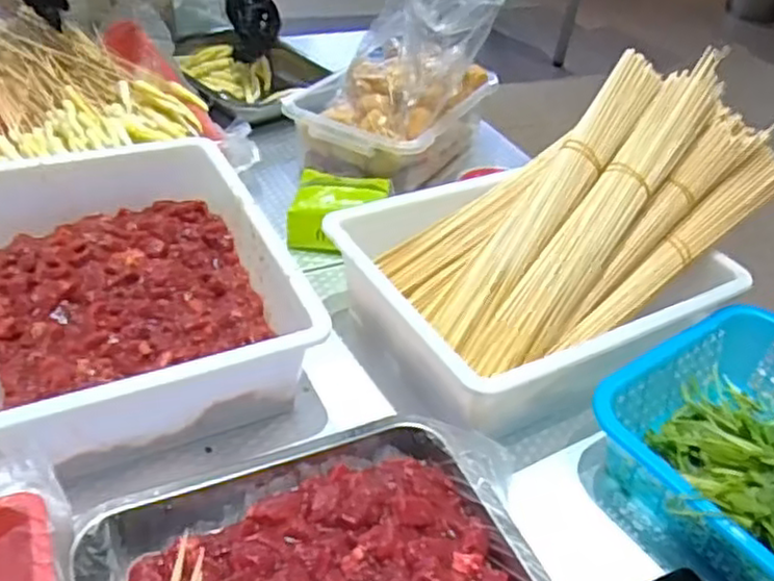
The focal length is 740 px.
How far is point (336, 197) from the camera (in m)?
0.74
